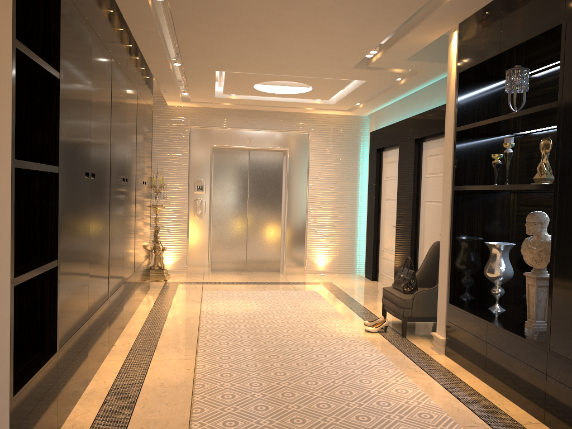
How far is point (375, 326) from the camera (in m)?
4.724
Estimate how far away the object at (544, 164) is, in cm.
325.1
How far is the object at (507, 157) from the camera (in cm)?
366.6
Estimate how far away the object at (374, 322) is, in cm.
495.9
